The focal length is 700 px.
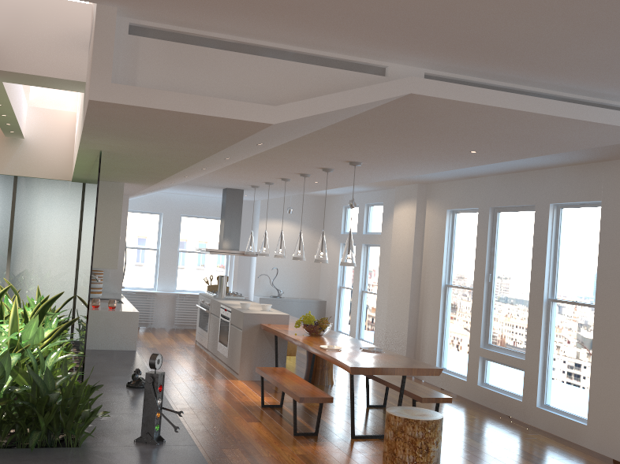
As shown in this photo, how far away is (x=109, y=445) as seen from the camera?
4272 mm

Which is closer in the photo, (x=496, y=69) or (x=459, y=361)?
(x=496, y=69)

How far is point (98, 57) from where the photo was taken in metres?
3.16

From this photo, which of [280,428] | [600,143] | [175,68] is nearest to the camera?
[175,68]

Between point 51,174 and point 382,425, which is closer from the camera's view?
point 382,425

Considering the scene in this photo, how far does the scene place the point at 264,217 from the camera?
43.2 feet

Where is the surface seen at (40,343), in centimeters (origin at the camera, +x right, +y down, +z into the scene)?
(-209, 86, 538)

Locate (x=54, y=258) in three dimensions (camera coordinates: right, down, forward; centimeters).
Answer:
(-304, 32, 826)

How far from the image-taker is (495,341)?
323 inches

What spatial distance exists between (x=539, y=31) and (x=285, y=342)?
6.23 metres

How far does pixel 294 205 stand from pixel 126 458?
9.55m

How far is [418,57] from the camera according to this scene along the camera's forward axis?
12.0 ft

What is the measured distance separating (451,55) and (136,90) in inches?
62.6

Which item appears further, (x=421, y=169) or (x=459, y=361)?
(x=459, y=361)

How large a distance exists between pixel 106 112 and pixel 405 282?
7.08 m

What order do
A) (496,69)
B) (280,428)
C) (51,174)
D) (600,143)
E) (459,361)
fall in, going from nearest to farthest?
1. (496,69)
2. (600,143)
3. (280,428)
4. (51,174)
5. (459,361)

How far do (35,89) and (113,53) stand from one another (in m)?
5.53

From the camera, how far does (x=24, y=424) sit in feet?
13.4

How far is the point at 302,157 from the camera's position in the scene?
258 inches

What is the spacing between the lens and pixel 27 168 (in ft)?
26.5

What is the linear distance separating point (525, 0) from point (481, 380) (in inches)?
249

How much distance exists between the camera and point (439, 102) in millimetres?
3855

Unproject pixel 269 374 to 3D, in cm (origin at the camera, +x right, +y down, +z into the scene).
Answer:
(-41, 143, 700)
